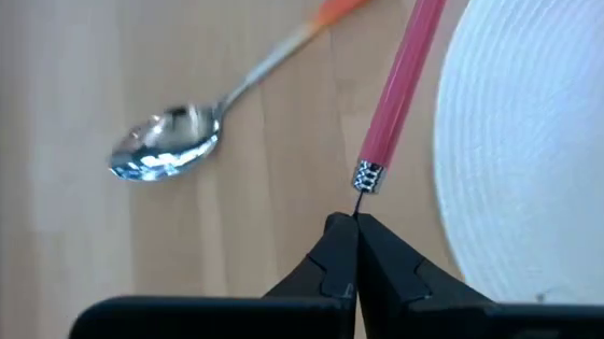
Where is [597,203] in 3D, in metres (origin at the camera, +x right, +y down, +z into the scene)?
(0.153, 0.018, 0.170)

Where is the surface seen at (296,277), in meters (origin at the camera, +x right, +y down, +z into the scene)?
(-0.001, 0.020, 0.066)

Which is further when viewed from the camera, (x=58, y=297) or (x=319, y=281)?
(x=58, y=297)

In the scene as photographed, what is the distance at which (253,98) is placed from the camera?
0.212 metres

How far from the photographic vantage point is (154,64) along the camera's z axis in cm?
22.6

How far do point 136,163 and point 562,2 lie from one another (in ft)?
0.849

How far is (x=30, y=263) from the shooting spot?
228mm

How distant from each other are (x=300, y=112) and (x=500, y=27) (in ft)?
0.399

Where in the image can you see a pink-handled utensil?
(406, 70)

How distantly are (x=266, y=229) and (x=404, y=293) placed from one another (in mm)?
149

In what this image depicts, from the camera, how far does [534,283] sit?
17.2cm

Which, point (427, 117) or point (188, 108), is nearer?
point (427, 117)

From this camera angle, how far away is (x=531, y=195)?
17.7 centimetres

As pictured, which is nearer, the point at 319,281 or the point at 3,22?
the point at 319,281

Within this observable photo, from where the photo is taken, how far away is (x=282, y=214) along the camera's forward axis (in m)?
0.202

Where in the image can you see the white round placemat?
(557, 135)

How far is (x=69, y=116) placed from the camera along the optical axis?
0.233m

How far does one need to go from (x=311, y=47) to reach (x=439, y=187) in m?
0.110

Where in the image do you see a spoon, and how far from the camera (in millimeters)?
(168, 150), 211 millimeters

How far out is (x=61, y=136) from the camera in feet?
0.763
